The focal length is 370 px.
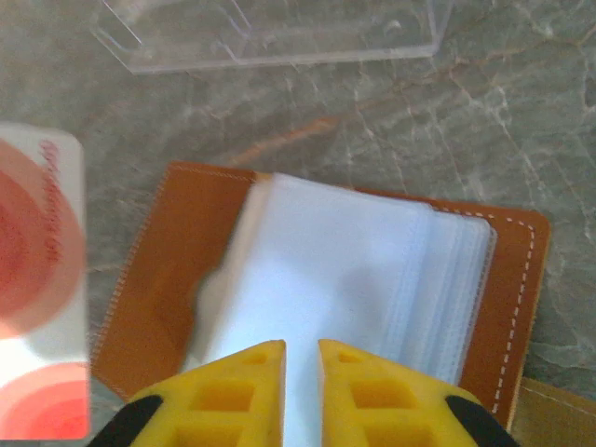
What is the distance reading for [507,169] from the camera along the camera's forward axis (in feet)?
0.35

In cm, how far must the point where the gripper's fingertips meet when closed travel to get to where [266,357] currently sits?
1.7

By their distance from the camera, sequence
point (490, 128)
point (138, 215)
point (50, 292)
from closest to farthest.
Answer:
point (50, 292) → point (490, 128) → point (138, 215)

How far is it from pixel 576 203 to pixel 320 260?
0.239 feet

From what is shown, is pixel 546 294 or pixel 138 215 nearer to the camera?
pixel 546 294

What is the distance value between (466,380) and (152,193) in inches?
6.39

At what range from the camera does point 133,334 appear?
0.16 m

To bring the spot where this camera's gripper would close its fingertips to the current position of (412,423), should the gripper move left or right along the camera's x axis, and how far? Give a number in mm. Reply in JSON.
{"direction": "right", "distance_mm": 17}

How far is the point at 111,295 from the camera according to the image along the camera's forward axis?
0.587 ft

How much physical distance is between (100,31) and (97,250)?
194mm

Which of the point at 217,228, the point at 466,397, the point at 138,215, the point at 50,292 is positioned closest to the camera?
the point at 466,397

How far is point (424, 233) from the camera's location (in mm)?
105

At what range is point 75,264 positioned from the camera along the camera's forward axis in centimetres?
8.4

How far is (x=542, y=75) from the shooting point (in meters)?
0.11

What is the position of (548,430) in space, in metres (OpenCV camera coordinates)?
(0.057, 0.049, 0.084)

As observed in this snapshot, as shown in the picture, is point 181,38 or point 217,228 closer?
point 217,228

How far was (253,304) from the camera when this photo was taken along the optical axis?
12.5cm

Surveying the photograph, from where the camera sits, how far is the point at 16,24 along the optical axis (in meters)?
0.40

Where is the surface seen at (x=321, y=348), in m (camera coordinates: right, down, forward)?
(0.005, 0.030, 0.085)

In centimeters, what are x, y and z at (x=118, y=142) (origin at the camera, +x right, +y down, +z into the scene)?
(-11.1, -4.8, 21.9)

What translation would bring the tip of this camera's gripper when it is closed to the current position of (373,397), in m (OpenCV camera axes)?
(0.014, 0.000, -0.022)

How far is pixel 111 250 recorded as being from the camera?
0.19 meters

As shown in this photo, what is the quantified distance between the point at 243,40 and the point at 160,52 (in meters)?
0.07

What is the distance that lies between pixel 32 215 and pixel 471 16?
147 millimetres

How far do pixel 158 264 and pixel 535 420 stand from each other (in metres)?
0.14

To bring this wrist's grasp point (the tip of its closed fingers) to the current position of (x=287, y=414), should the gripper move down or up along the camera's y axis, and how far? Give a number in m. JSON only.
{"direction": "down", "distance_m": 0.023}

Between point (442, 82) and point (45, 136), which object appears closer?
point (45, 136)
